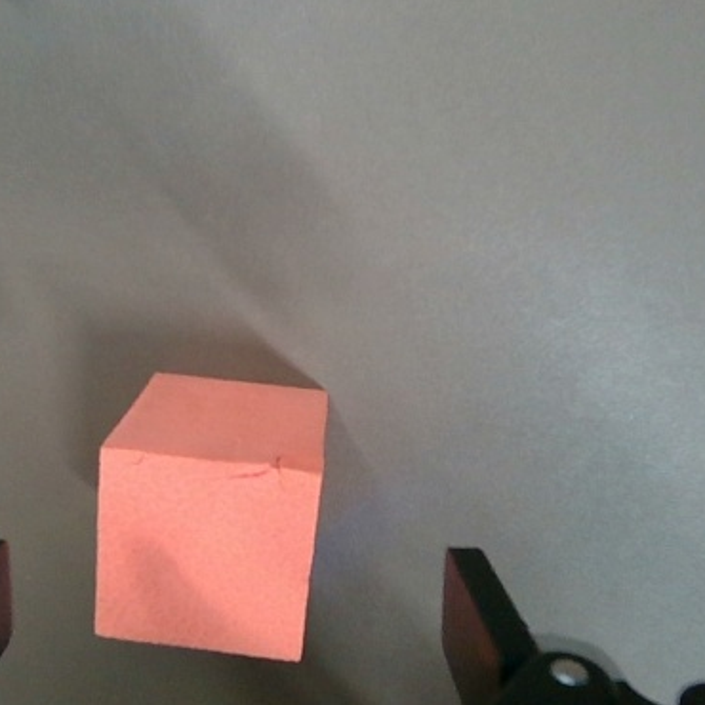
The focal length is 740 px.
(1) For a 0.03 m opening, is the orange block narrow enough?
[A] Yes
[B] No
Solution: B
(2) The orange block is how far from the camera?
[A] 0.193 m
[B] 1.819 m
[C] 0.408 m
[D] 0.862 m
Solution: A
